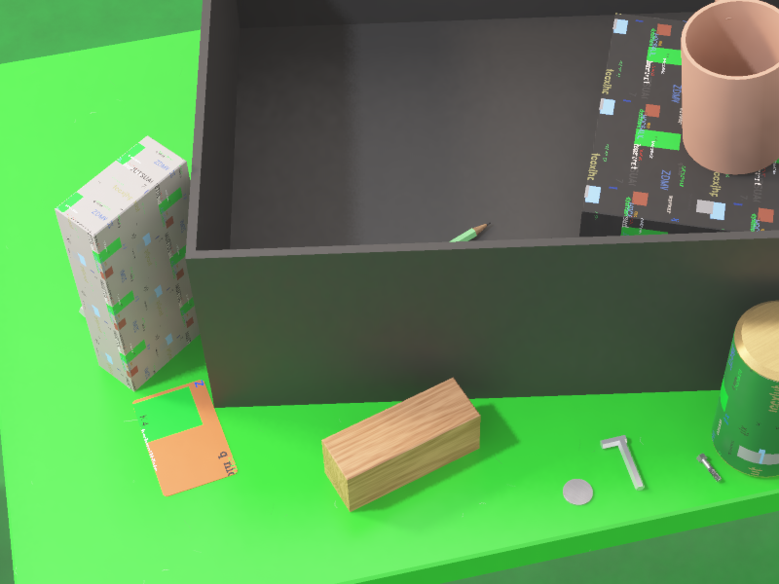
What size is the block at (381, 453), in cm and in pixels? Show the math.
True size ≈ 11.1 cm
Edge pixels: (329, 479), (474, 408)
Apparent size = √((474 - 329)² + (479 - 408)²) = 161 px
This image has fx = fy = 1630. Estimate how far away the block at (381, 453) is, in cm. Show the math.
Distance from the camera = focal length × true size / apparent size = 1630 × 11.1 / 161 = 112.4 cm
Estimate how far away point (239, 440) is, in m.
1.157
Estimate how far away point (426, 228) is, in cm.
127.0
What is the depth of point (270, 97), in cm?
136.2
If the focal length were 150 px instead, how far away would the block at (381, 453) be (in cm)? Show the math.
Distance from the camera = focal length × true size / apparent size = 150 × 11.1 / 161 = 10.3 cm
